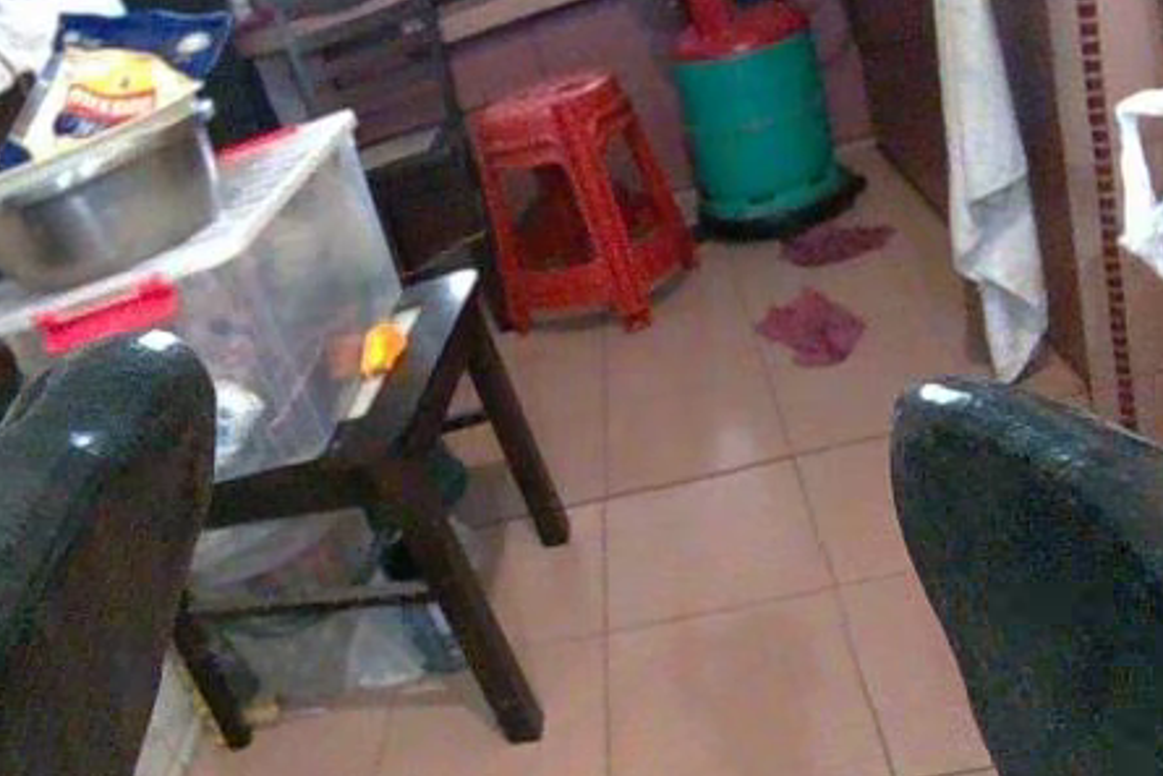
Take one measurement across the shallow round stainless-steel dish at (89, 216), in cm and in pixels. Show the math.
Real size ≈ 11.0 cm
Edges: (70, 152), (107, 275)
Apparent size = sqrt((107 - 70)^2 + (275 - 152)^2) = 128 px
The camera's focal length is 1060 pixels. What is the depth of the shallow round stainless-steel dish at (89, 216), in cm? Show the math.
Distance from the camera = focal length * real size / apparent size = 1060 * 11.0 / 128 = 91.1 cm
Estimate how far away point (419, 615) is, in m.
1.201
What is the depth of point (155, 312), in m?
0.894
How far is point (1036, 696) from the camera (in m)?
0.080
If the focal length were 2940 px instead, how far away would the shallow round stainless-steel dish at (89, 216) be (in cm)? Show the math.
Distance from the camera = focal length * real size / apparent size = 2940 * 11.0 / 128 = 252.7 cm
